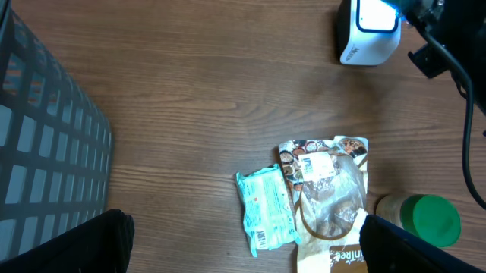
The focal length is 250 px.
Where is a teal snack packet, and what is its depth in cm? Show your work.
Position in the image: (269, 226)
Edges: (255, 172), (275, 248)
Size in pixels = sqrt((275 - 255)**2 + (248 - 172)**2) = 79 px
Physical size ~ 11.4 cm
Depth = focal length * physical size / size in pixels = 250 * 11.4 / 79 = 36.1 cm
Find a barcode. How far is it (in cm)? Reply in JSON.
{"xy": [307, 169], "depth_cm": 37.2}
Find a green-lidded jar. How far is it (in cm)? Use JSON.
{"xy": [424, 213], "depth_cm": 31.9}
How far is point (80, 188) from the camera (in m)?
0.261
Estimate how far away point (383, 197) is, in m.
0.407
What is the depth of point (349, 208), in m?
0.364
